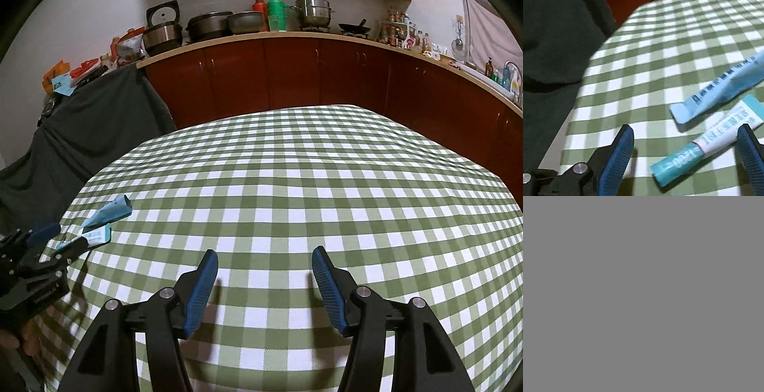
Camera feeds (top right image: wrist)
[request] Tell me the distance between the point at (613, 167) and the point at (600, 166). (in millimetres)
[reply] 7 millimetres
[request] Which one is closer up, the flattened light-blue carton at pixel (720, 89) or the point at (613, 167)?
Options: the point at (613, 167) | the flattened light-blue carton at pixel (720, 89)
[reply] the point at (613, 167)
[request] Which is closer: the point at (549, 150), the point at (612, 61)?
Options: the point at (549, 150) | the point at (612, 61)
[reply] the point at (612, 61)
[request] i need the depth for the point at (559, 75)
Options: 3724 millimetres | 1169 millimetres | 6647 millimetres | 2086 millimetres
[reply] 1169 millimetres
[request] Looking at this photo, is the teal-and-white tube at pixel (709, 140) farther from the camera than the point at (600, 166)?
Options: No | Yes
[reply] Yes
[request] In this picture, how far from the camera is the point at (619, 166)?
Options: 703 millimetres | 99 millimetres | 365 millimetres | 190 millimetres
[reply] 99 millimetres
